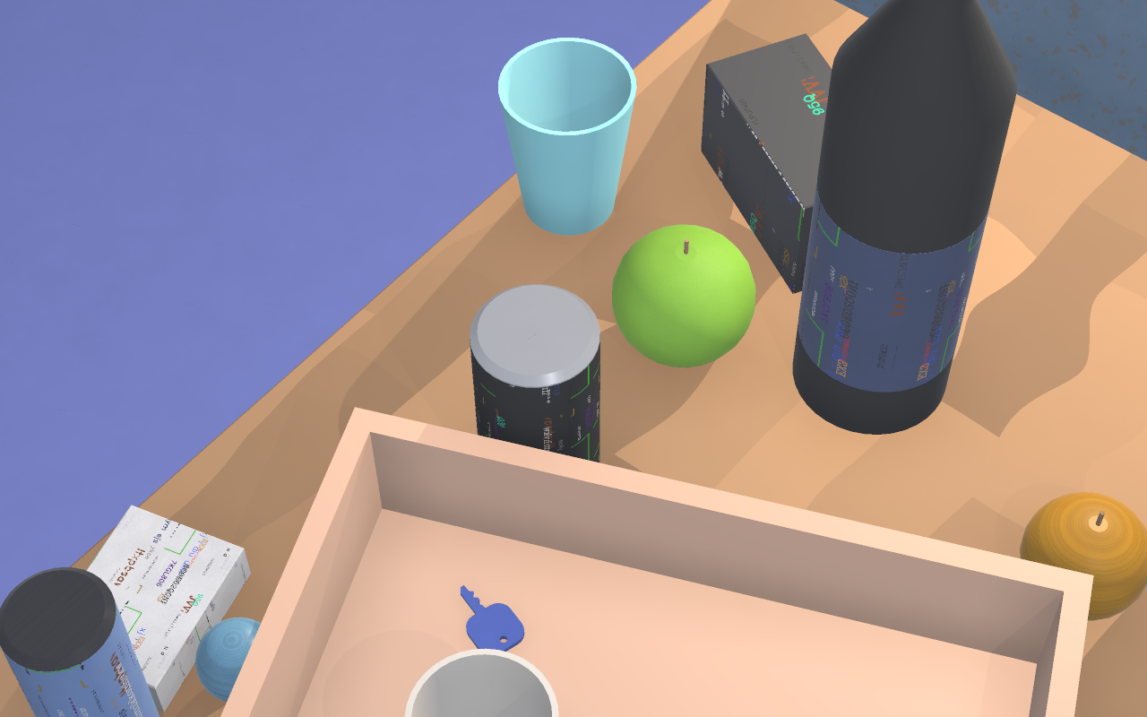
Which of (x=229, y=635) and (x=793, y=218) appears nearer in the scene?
(x=229, y=635)

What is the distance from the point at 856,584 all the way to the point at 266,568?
1.021 feet

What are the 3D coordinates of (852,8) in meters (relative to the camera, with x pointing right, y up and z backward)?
(0.195, 0.244, -1.349)

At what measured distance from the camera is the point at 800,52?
116.0 centimetres

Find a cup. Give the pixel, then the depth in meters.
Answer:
[567, 100], 1.166 meters

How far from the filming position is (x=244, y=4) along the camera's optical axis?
105.72 inches

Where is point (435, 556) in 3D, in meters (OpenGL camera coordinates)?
(-0.073, -0.105, -1.032)

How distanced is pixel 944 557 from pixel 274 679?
0.329m

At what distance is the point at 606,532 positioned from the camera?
39.64 inches

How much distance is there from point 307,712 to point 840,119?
0.396 meters

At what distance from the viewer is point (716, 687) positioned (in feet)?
3.226

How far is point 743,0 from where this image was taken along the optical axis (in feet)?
4.266

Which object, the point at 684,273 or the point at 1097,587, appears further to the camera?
the point at 684,273

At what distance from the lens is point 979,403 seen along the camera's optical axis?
43.08 inches

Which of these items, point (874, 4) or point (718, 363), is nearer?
point (718, 363)

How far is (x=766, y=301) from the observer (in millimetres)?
1141

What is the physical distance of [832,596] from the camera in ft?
3.262

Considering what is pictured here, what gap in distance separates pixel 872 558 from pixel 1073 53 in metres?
0.444

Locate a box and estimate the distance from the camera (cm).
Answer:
[168, 591], 99.3 cm
